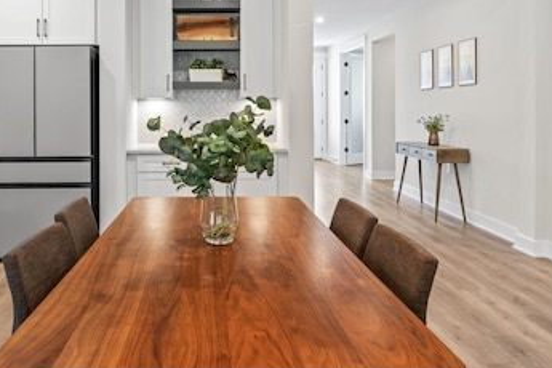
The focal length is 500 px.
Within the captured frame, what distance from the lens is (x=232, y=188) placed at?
1777mm

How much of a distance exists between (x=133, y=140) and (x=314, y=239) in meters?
2.93

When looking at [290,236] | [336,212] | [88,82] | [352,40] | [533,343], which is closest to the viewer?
[290,236]

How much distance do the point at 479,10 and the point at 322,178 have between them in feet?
14.4

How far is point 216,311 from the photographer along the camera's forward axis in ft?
3.92

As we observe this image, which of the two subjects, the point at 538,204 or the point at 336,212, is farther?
the point at 538,204

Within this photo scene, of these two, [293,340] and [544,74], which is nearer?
[293,340]

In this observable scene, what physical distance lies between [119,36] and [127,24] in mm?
182

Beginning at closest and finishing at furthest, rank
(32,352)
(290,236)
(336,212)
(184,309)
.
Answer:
1. (32,352)
2. (184,309)
3. (290,236)
4. (336,212)

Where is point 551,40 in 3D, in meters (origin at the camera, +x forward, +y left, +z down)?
(4.21, -2.19, -1.17)

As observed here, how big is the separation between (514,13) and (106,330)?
4.74m

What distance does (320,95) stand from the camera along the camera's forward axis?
1216 centimetres

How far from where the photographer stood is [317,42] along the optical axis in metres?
10.5

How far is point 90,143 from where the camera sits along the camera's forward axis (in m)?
3.86

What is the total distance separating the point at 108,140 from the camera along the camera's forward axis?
3.98 meters

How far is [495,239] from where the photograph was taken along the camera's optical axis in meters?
4.98

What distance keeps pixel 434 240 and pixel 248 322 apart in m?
4.02

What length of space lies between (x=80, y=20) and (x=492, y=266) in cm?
387

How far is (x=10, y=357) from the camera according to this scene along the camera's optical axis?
36.5 inches

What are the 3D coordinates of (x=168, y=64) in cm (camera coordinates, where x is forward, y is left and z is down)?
(432, 97, -108)

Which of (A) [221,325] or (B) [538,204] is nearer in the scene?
(A) [221,325]

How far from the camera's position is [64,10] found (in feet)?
12.9

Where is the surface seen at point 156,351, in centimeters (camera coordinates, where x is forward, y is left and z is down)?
(99, 24, 32)
